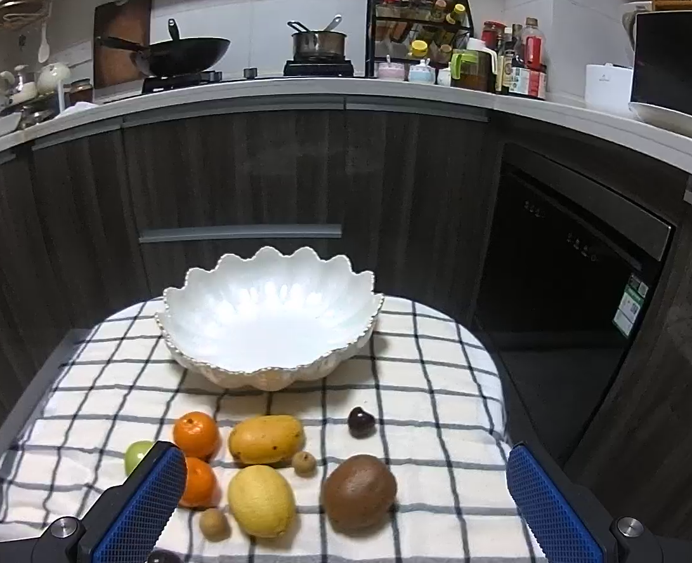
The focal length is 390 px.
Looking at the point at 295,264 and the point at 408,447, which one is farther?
the point at 295,264

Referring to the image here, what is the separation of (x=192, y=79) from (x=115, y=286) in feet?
2.284

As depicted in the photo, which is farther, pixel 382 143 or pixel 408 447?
pixel 382 143

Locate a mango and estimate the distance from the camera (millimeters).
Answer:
(267, 439), 333 millimeters

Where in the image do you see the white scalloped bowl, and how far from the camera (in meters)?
(271, 324), 0.540 meters

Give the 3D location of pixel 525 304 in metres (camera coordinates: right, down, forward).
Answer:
(0.403, 0.043, 0.814)

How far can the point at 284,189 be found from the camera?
99.3 cm

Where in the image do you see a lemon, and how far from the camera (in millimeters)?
[262, 499], 257 millimeters

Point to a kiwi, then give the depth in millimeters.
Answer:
(358, 492), 271 millimeters

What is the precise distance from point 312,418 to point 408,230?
29.17 inches

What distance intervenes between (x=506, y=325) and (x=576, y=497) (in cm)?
91.6

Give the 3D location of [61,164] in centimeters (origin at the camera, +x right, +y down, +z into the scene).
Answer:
(-83.0, -37.5, 89.7)

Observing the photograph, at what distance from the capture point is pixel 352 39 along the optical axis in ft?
4.228

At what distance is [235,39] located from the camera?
1258 millimetres

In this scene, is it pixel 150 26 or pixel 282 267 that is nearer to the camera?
pixel 282 267

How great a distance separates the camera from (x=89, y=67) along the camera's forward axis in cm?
121.2

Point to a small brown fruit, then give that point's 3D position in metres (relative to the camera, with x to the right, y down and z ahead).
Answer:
(214, 523), at (-0.108, 0.192, 0.259)

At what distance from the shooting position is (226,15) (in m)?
1.209

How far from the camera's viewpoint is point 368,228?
1049 millimetres

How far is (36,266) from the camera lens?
972 millimetres

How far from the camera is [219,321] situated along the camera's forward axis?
54.0cm

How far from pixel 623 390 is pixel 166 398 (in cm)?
62.4
